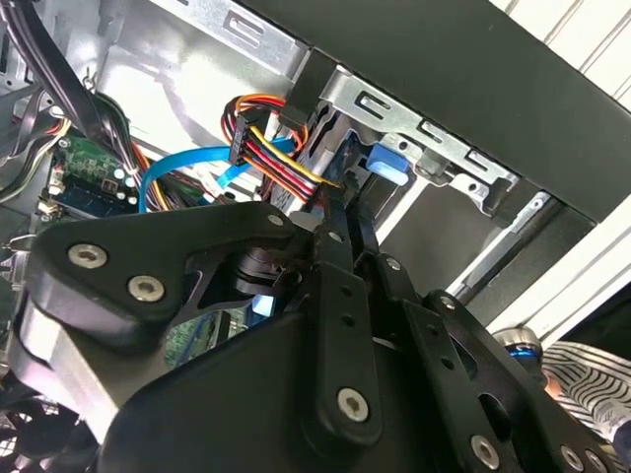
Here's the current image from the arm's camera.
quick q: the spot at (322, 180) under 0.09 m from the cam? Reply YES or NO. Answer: NO
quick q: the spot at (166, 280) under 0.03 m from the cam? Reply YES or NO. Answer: NO
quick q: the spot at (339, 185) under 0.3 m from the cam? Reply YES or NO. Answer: YES
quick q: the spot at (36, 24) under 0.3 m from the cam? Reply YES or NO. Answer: YES
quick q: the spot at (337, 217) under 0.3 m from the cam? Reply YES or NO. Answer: YES
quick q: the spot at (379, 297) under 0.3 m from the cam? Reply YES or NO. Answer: YES
